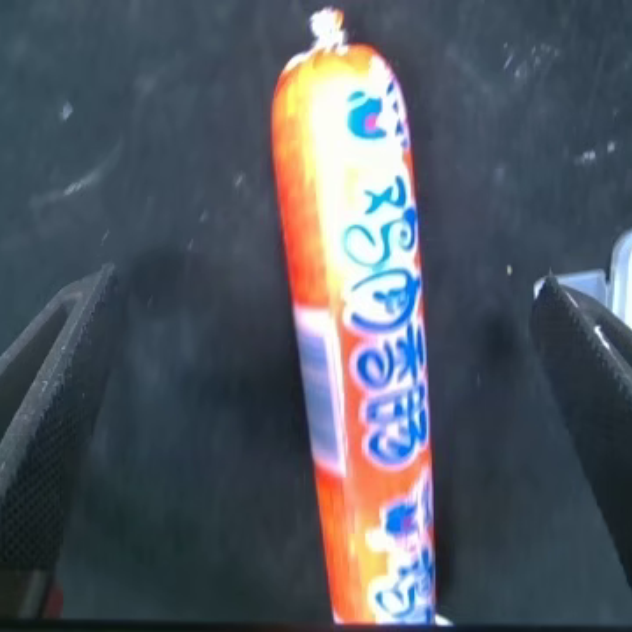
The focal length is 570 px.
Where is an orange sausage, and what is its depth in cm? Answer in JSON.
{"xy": [353, 262], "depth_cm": 11.4}
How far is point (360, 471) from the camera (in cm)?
12.9
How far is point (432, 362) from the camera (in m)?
0.150
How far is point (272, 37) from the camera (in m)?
0.121
